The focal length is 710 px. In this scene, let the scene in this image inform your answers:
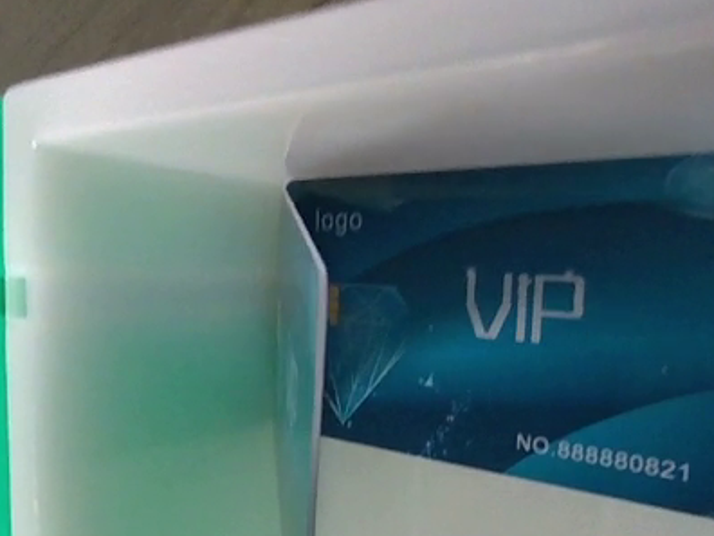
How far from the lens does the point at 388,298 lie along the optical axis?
13.7 centimetres

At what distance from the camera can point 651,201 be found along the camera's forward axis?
113mm

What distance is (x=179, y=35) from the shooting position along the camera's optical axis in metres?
0.208

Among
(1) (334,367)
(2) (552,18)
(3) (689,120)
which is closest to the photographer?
(2) (552,18)

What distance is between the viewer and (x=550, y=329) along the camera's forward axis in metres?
0.120

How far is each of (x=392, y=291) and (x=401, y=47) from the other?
0.069 metres

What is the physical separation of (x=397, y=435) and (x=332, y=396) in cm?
1.7

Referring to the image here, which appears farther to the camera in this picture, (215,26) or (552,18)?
(215,26)

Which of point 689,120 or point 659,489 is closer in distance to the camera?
point 689,120

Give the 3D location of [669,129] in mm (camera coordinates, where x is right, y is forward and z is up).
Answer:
(40, 96, 17)

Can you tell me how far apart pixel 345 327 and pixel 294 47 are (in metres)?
0.072

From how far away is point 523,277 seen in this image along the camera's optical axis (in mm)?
123

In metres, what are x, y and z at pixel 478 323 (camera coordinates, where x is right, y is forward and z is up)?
(0.021, 0.127, -0.010)

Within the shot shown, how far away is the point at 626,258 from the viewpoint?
11.4cm

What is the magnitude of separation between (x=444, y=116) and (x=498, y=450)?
0.064m

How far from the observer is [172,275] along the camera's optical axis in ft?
0.438

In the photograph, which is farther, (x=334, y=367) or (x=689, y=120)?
(x=334, y=367)

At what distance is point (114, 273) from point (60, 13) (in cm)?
16.2

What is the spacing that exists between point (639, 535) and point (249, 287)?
90 mm

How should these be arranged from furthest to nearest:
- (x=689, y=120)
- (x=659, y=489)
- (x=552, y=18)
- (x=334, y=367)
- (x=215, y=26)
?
(x=215, y=26), (x=334, y=367), (x=659, y=489), (x=689, y=120), (x=552, y=18)

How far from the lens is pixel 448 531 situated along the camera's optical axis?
0.153 m

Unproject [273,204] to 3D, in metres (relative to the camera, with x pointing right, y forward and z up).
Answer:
(-0.019, 0.155, 0.014)

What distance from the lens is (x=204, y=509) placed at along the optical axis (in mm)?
142
